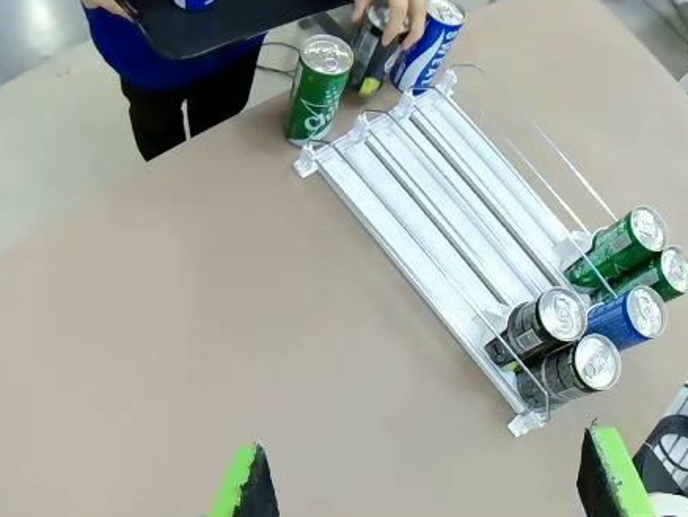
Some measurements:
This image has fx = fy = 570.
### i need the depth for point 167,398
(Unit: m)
0.499 m.

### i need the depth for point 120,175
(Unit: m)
1.535 m.

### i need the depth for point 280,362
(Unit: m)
0.536 m.

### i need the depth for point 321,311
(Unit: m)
0.565 m.

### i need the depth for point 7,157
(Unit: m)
1.470 m.

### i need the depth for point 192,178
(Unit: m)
0.590 m.

